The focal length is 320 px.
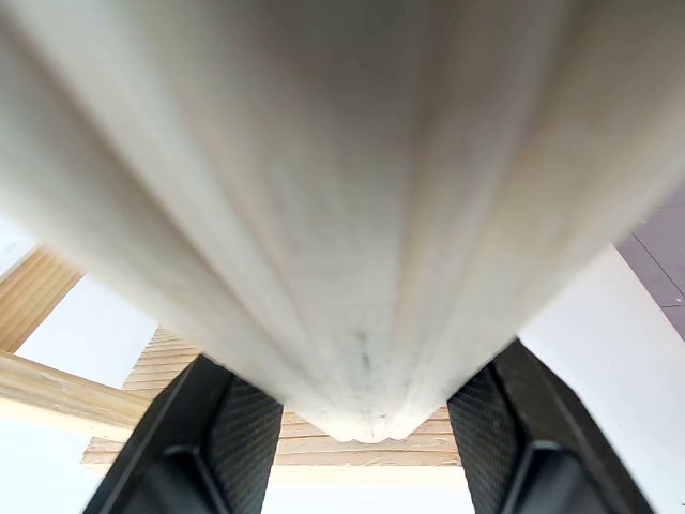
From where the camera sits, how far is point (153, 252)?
4.2 centimetres

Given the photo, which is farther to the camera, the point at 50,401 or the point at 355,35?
the point at 50,401

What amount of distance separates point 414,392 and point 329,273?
1.55 inches

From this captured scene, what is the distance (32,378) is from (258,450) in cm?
13.4

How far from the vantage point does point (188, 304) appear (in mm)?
49

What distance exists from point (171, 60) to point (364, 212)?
2.3 centimetres

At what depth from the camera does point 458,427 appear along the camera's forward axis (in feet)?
0.257

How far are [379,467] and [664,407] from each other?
0.171 m

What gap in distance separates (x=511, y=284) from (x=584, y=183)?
1.6 centimetres

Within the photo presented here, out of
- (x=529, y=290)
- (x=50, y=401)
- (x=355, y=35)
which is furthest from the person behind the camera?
(x=50, y=401)

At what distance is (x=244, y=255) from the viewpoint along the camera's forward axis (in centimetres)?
4.2

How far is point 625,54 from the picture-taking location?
3.0cm

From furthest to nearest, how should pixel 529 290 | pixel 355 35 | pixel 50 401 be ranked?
1. pixel 50 401
2. pixel 529 290
3. pixel 355 35

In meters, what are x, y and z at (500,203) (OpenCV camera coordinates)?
(0.018, -0.009, 0.039)

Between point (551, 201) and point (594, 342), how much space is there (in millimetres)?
219

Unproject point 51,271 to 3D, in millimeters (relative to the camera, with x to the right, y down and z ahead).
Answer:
(-152, -3, 164)

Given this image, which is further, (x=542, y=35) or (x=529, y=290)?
(x=529, y=290)

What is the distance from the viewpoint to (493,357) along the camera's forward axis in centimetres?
6.3

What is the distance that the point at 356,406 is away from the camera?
0.073 metres

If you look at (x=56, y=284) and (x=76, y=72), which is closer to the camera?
(x=76, y=72)

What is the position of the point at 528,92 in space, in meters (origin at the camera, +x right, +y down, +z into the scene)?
(0.017, -0.018, 0.031)

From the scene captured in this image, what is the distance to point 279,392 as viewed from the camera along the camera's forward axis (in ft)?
0.231

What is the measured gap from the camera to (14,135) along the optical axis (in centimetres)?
3.3
